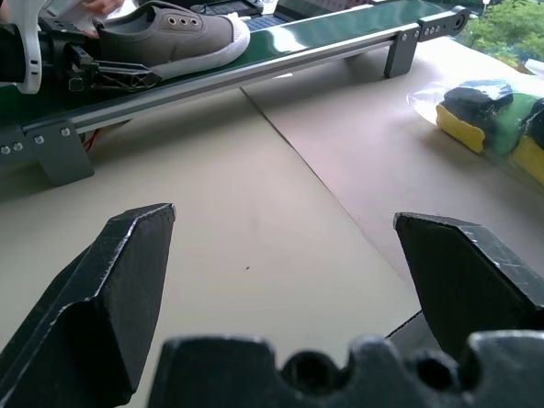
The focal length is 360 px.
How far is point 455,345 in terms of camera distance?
0.08m

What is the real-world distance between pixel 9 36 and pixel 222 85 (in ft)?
0.65

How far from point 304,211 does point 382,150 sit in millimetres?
135

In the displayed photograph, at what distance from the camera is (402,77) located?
0.54 m

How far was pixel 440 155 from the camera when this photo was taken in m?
0.41

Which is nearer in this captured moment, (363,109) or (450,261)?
(450,261)

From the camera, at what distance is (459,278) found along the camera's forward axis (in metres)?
0.08

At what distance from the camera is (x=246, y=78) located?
16.35 inches

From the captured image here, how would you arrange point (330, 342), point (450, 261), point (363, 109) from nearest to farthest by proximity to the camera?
point (450, 261), point (330, 342), point (363, 109)

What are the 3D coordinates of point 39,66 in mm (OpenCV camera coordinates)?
(-190, -112, 285)

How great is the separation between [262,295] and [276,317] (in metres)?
0.02

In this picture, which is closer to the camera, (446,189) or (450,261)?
(450,261)

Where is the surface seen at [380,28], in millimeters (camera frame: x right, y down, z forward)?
(147, -238, 487)

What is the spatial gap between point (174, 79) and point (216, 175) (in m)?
0.11

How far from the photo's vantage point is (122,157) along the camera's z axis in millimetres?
398

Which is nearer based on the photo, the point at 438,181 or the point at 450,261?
the point at 450,261

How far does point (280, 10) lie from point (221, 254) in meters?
0.86

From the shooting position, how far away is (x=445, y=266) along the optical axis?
0.267ft

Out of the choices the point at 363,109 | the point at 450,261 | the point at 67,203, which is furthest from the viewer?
the point at 363,109

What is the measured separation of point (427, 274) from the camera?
0.09 meters

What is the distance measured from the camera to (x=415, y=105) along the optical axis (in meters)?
0.45

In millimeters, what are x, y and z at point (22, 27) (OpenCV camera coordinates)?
(-193, -137, 269)

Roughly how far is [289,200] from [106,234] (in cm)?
28.8
